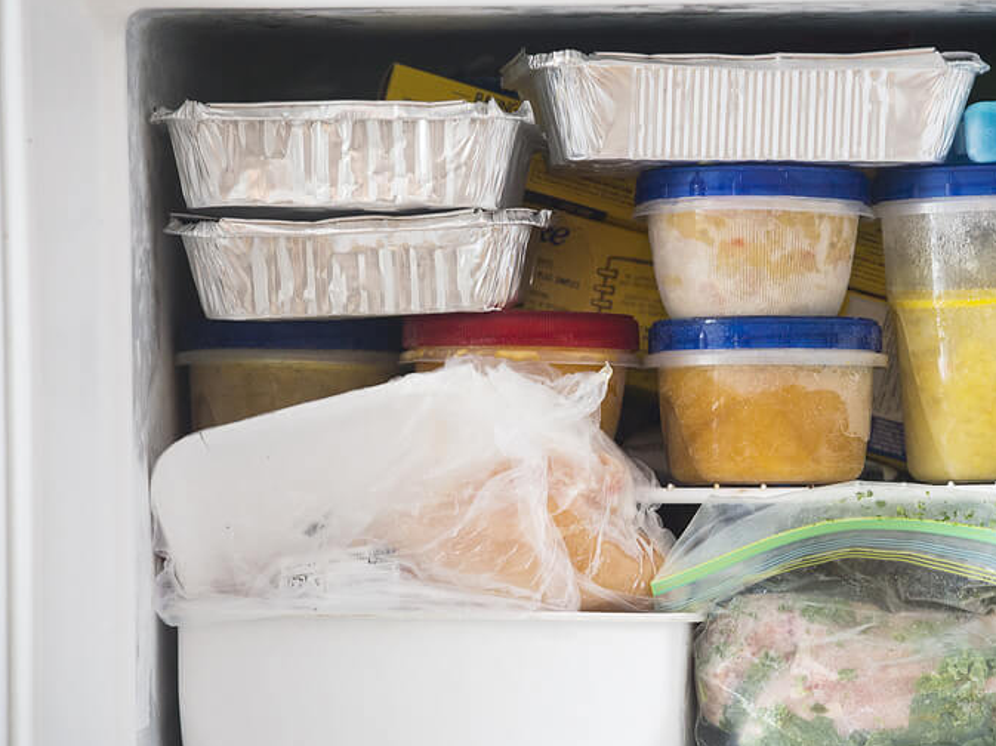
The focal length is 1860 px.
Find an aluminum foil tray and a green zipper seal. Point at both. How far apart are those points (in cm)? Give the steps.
Aluminum foil tray: pixel (746, 107), depth ≈ 90.4 cm
Green zipper seal: pixel (934, 527), depth ≈ 89.8 cm
Offset in the image plane ≈ 22.3 cm
Depth offset = 90.4 − 89.8 = 0.6 cm
Straight-line distance = √(offset in the image plane² + depth offset²) = √(22.3² + 0.6²) = 22.3 cm
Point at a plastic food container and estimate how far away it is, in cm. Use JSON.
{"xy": [440, 706], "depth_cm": 88.2}
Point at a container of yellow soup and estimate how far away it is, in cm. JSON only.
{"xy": [990, 316], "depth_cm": 93.1}
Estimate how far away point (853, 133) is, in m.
0.905
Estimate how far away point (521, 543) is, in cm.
88.9
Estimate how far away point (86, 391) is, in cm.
87.2
